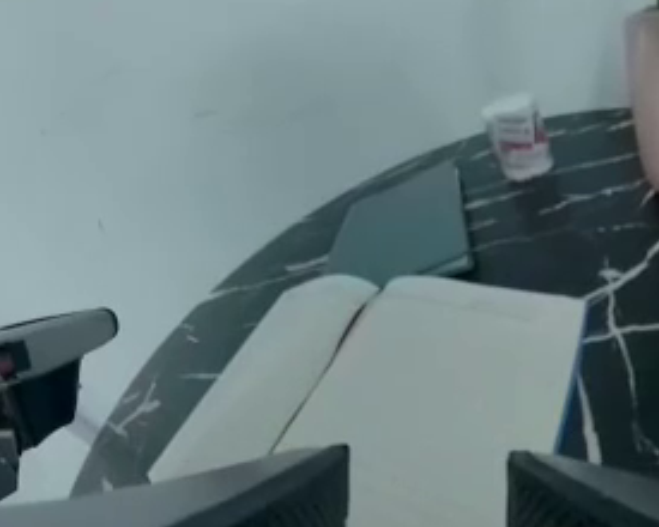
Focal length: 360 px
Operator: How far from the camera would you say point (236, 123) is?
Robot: 593 mm.
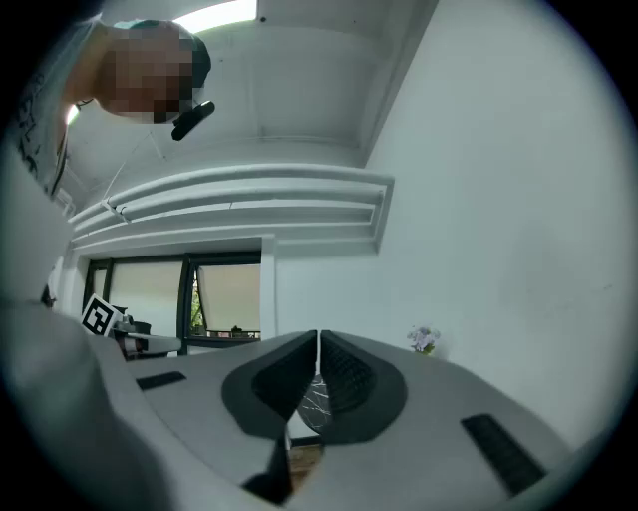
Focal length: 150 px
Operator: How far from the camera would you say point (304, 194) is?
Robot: 1251 mm.
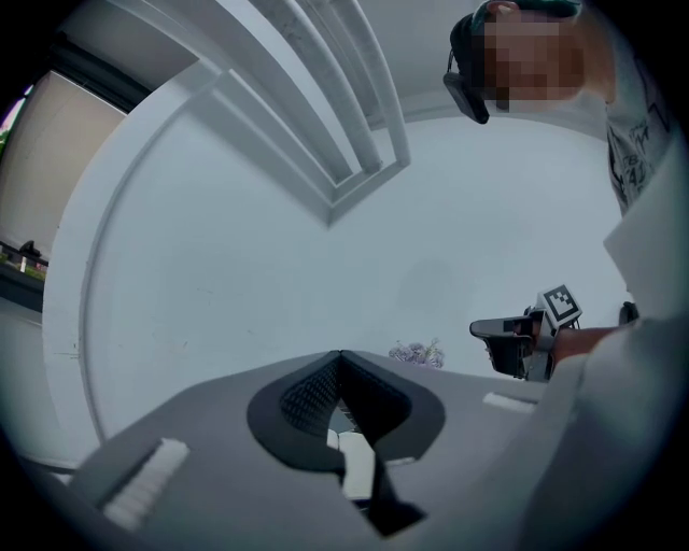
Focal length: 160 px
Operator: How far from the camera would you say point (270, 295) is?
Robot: 661 mm.
